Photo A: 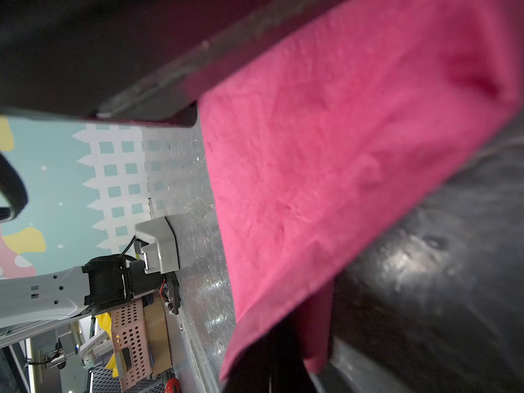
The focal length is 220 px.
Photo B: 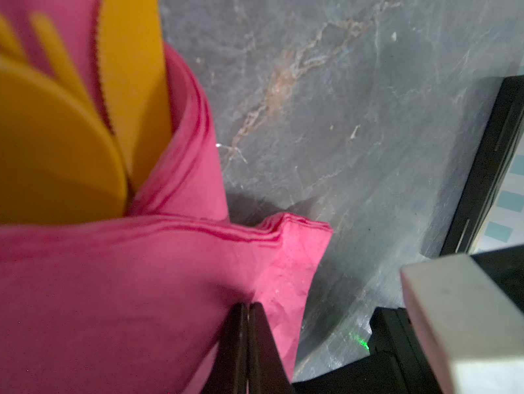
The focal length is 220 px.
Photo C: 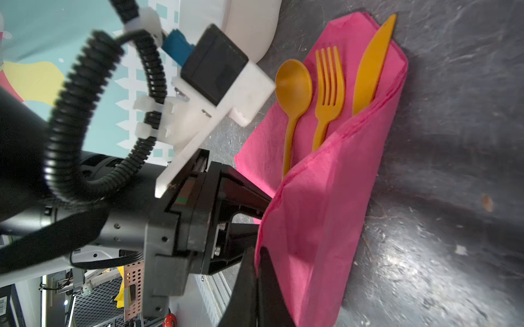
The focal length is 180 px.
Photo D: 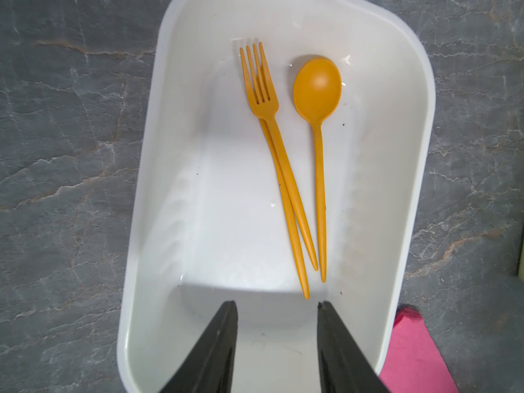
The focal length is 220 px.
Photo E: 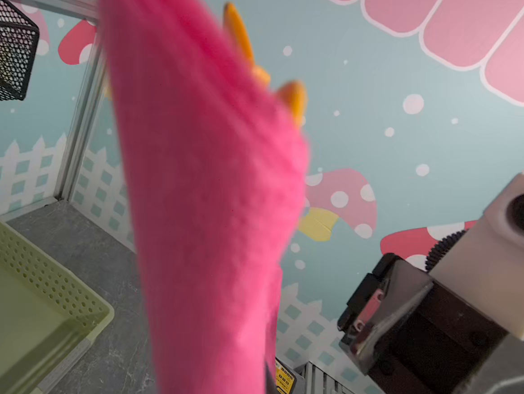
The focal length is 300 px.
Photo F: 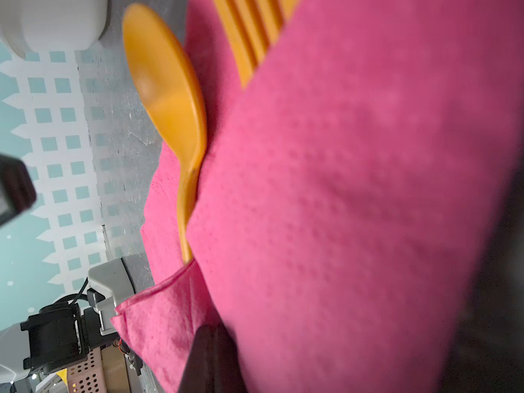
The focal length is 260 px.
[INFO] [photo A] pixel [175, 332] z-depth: 50.1cm
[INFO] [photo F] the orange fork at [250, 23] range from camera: 5.2cm
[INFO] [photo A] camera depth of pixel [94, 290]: 36.6cm
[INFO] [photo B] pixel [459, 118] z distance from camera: 21.5cm
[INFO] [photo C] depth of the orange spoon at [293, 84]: 16.3cm
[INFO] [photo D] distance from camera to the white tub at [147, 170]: 11.5cm
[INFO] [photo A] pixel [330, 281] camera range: 6.8cm
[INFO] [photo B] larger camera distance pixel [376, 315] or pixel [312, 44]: pixel [376, 315]
